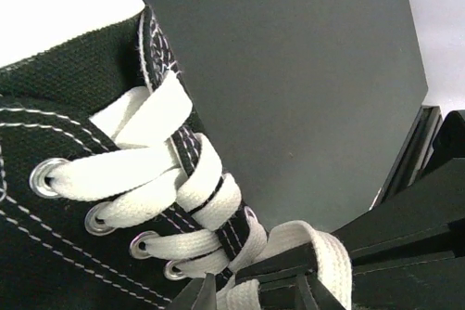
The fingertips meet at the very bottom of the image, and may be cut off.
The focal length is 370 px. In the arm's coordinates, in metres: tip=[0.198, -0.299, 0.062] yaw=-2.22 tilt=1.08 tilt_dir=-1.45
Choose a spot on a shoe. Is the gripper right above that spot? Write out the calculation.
Shoe: pixel (98, 200)
Where the gripper would land: (183, 291)
Error right in the picture ≈ -0.035 m
Error up in the picture ≈ 0.024 m
Picture right, in the arm's axes = (cos(yaw), sin(yaw)) = (cos(-2.22), sin(-2.22)) = (-0.605, -0.797)
Picture up, in the arm's axes = (-sin(yaw), cos(yaw)) = (0.797, -0.605)
Move = error right · picture right + error up · picture up = -0.035 · (-0.605, -0.797) + 0.024 · (0.797, -0.605) = (0.040, 0.013) m
Target = tip + move = (0.198, -0.299) + (0.040, 0.013) = (0.238, -0.286) m
Length of the move = √(0.040² + 0.013²) = 0.042 m
Lined up (within 0.02 m)? 0.042 ≥ 0.02, so no
